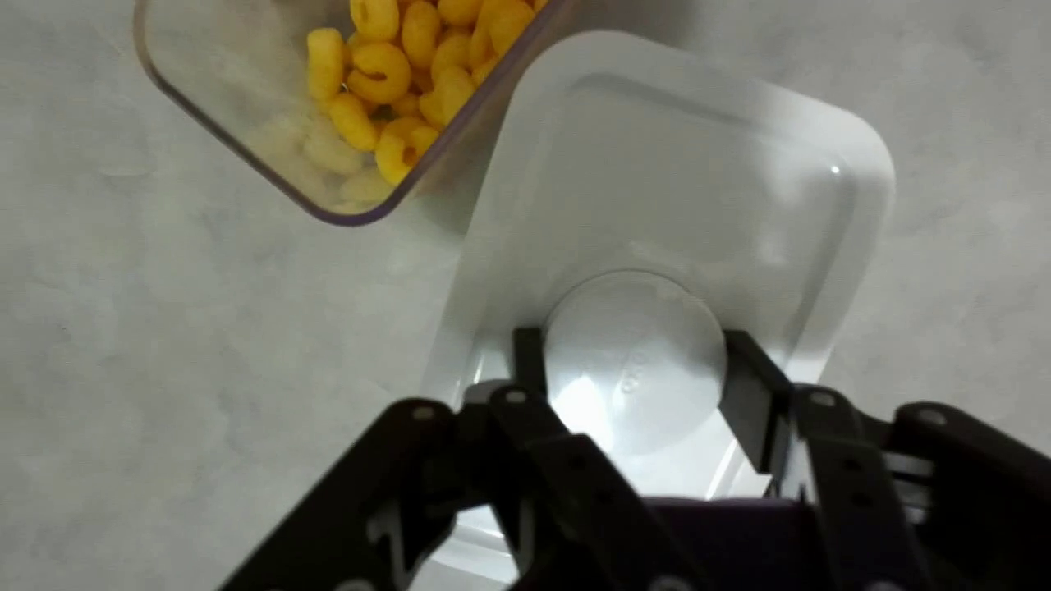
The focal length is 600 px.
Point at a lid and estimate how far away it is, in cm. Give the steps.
Position in the image: (684, 202)
Edge pixels: (477, 205), (834, 335)
Apparent size = √((834 - 477)² + (335 - 205)²) = 380 px
Physical size ≈ 11.0 cm
Depth = focal length · physical size / apparent size = 600 · 11.0 / 380 = 17.4 cm
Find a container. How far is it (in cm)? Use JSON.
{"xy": [220, 48], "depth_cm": 34.1}
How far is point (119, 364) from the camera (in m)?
0.388
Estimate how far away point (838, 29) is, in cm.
32.7
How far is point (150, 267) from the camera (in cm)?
37.2
